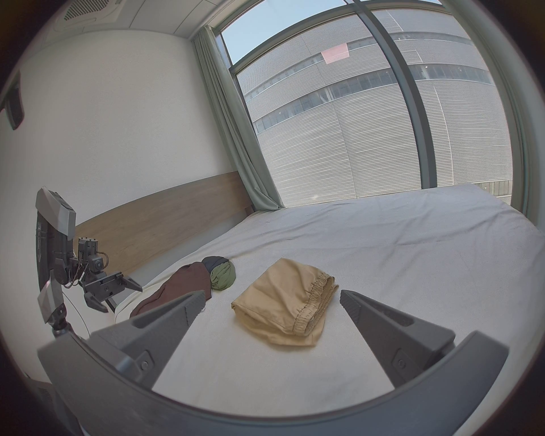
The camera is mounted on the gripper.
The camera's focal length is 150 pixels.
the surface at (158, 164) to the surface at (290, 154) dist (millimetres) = 1086
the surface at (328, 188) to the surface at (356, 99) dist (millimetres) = 772
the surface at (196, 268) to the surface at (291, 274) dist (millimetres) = 446
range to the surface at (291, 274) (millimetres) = 412
